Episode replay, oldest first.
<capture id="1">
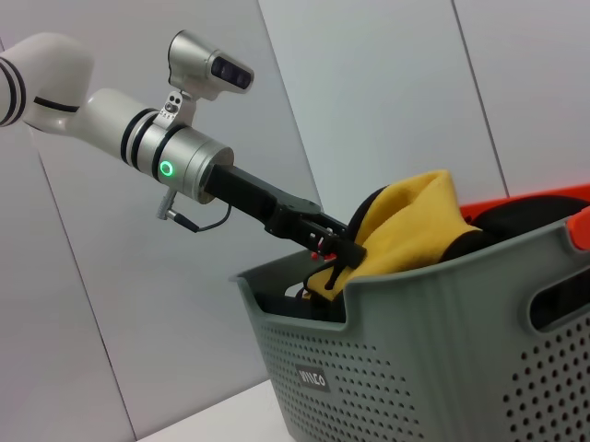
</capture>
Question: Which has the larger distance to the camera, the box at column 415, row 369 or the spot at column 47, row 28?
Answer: the spot at column 47, row 28

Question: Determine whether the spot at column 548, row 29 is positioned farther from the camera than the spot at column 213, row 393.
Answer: no

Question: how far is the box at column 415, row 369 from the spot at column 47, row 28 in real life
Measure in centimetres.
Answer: 69.3 centimetres

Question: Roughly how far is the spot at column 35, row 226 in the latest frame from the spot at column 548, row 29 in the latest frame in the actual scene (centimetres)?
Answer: 65.4 centimetres

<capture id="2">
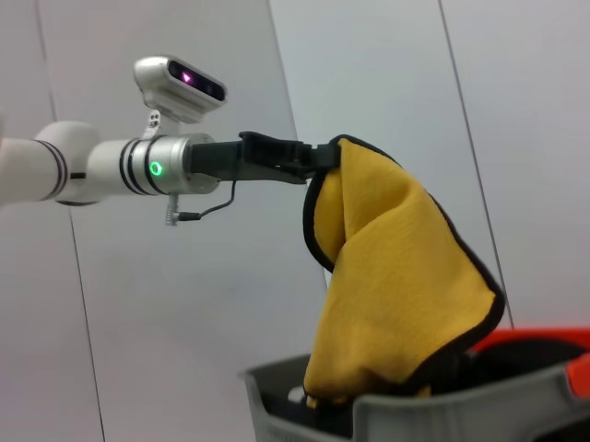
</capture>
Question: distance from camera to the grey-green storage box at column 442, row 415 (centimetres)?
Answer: 36.7 centimetres

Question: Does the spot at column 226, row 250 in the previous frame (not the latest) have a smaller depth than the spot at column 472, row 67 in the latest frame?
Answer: no

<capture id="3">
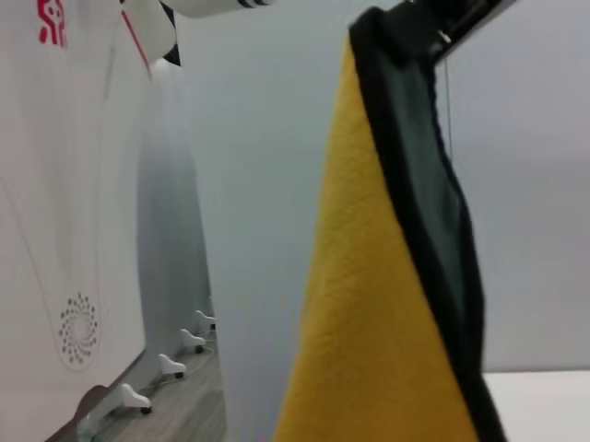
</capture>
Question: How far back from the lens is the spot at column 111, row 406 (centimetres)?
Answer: 252.1 centimetres

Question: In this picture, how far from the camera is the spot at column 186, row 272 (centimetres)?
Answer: 325.9 centimetres

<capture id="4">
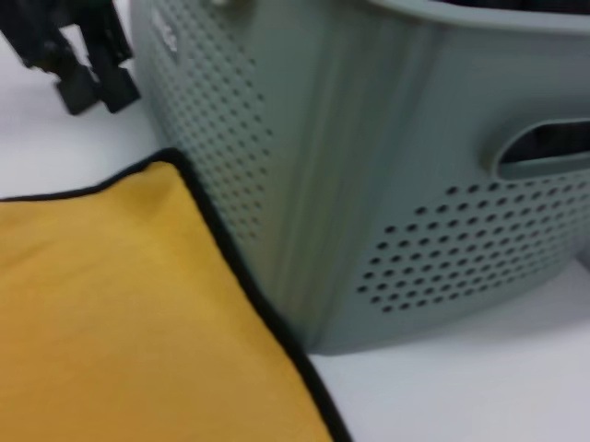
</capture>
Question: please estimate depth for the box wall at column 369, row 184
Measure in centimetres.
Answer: 21.7 centimetres

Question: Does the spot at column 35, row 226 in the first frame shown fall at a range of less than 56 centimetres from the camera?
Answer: no

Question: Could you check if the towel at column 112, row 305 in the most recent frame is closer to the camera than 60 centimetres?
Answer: yes

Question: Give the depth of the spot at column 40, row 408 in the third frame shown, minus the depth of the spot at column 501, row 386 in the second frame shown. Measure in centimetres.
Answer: -7.1 centimetres

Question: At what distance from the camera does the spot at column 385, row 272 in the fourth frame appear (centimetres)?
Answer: 26.1 centimetres

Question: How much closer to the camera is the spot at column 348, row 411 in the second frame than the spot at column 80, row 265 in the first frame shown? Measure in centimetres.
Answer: 30.3 centimetres

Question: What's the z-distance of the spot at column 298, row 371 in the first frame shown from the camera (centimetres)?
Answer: 52.1 centimetres

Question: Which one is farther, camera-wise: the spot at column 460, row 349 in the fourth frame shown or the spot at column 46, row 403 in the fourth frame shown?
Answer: the spot at column 460, row 349 in the fourth frame shown

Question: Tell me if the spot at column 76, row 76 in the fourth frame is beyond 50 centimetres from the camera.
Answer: no

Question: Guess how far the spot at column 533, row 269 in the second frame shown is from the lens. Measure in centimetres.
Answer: 62.7 centimetres

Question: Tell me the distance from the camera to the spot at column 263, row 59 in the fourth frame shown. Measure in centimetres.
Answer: 22.7 centimetres

